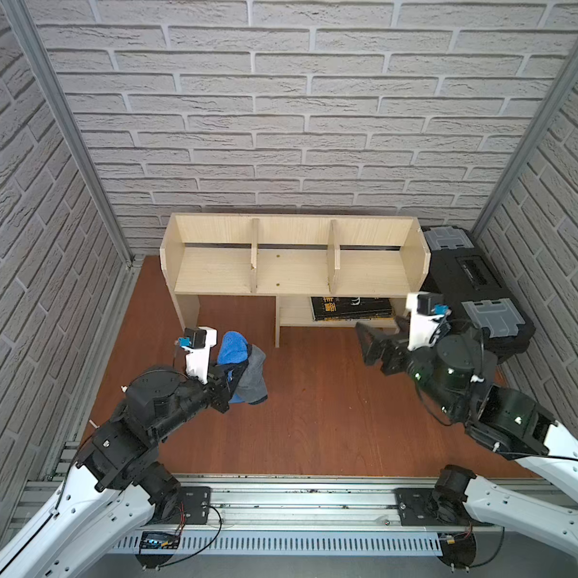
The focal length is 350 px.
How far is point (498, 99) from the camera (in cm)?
86.2
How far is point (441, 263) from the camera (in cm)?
98.5
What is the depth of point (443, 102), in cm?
86.8
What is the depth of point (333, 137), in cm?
93.2
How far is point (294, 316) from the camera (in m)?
0.92
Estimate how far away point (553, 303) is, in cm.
84.8
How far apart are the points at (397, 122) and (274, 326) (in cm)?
62.1
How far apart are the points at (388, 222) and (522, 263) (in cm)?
44.9
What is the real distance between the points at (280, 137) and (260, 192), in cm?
18.6
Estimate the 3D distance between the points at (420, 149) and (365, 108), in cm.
20.1
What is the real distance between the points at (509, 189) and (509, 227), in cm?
10.9
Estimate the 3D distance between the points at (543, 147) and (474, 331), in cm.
51.0
